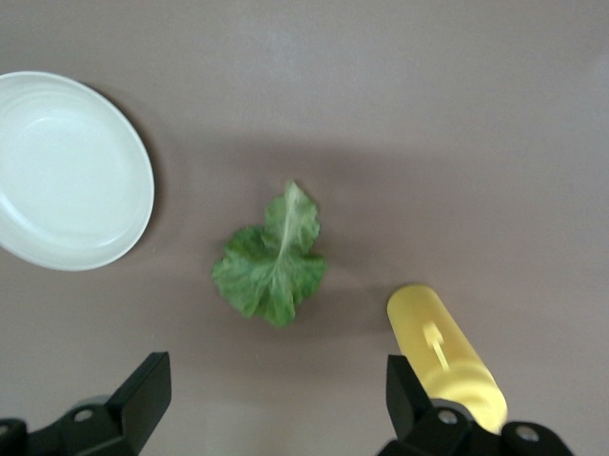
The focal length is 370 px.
fingertips to the yellow bottle under 10 centimeters? Yes or no?
No
